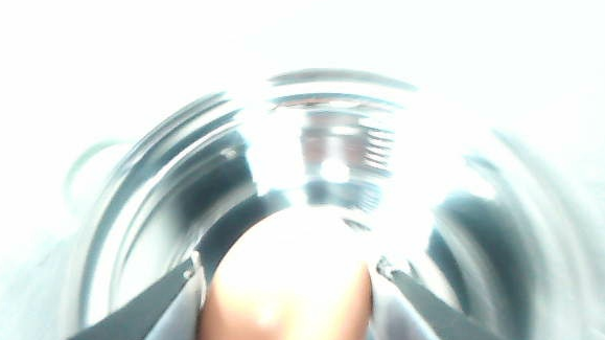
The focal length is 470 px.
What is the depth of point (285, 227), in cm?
12.6
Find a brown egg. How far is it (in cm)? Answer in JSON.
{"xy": [285, 313], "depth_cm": 10.8}
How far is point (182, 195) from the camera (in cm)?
24.3
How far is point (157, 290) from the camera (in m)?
0.106
